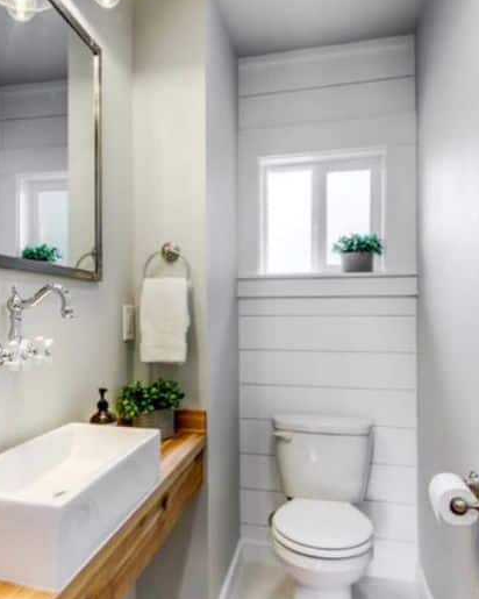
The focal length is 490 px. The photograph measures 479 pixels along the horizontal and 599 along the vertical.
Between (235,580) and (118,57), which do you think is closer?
(118,57)

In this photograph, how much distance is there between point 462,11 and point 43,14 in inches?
49.9

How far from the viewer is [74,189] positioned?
148 centimetres

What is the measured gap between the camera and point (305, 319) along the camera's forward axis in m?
2.42

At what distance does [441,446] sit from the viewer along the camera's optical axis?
1.86 m

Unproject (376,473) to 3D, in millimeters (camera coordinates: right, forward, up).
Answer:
(631, 2343, -824)

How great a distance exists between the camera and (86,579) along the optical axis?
2.86ft

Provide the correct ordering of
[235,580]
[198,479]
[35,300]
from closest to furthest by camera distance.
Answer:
[35,300]
[198,479]
[235,580]

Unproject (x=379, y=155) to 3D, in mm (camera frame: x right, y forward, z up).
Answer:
(687, 2509, 720)

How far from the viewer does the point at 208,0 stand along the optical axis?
190cm

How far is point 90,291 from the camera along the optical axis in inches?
62.1

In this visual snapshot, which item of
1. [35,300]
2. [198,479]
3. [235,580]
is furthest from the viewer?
[235,580]

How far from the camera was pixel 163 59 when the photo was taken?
73.7 inches

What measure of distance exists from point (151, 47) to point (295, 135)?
0.90m

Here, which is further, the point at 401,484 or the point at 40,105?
the point at 401,484

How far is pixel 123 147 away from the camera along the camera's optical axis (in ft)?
5.97

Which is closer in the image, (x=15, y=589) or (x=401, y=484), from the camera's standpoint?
(x=15, y=589)

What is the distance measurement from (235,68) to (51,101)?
140 cm

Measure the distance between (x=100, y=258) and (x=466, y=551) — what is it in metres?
1.47

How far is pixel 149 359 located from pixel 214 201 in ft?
2.21

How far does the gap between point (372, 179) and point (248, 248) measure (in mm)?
716

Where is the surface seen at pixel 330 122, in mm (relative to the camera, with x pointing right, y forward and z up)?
(442, 2486, 881)

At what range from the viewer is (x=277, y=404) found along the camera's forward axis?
243 cm
